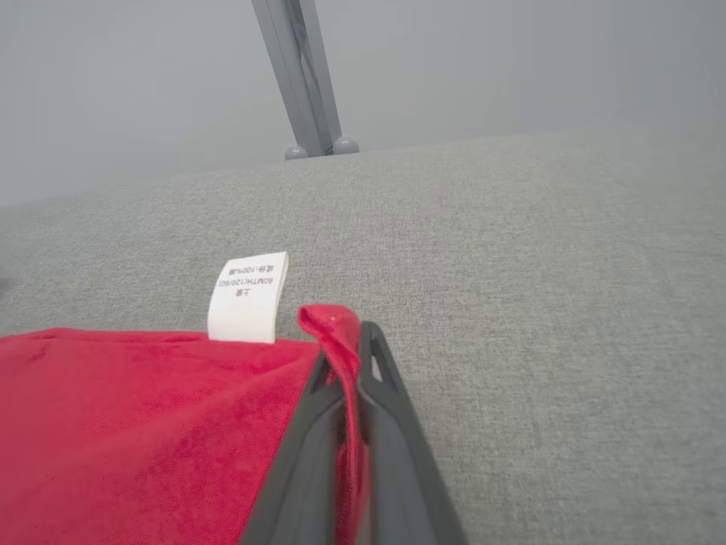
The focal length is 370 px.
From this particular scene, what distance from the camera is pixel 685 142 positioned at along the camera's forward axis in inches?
9.16

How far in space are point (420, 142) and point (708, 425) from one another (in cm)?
48.4

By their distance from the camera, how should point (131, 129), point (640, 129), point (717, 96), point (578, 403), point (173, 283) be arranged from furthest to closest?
1. point (131, 129)
2. point (717, 96)
3. point (640, 129)
4. point (173, 283)
5. point (578, 403)

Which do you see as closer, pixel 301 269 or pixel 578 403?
pixel 578 403

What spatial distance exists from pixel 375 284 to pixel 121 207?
23.0 cm

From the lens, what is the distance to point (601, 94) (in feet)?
1.506

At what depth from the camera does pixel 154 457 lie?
119 millimetres

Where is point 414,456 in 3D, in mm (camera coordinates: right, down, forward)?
(8, 30, 60)

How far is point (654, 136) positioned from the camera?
0.243 meters

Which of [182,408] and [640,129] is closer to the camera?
[182,408]

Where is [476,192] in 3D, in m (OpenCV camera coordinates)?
(0.067, -0.047, 0.222)

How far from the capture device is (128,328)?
184 millimetres

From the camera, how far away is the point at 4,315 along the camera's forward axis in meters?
0.210

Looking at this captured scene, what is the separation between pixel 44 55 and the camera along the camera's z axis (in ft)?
1.621

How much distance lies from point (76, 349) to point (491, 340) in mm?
183

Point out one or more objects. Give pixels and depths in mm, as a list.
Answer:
- grey metal post (308, 84): 499 mm

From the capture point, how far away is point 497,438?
0.124 metres
